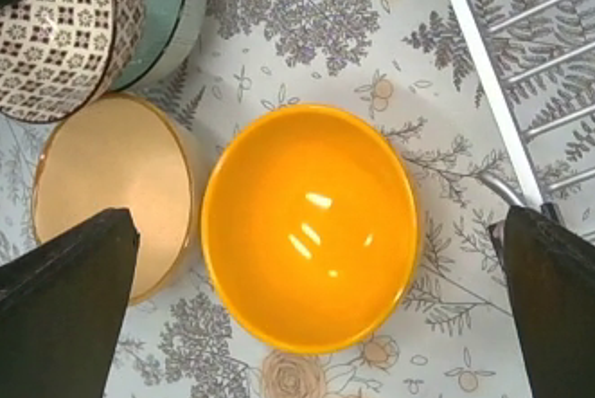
Q1. Where should a text box go to avoid covering the beige bowl near (117, 153), right or left?
A1. right

Q2. Moving sideways at a steady speed, the beige bowl near (117, 153) would exit the picture slowest by heading which way, left or right?
A2. right

Q3. Suppose two copies of the patterned bowl near (42, 54) slid sideways at the same speed in opposite directions. Which way, right or left, is the one that exits the photo first going?
A3. left

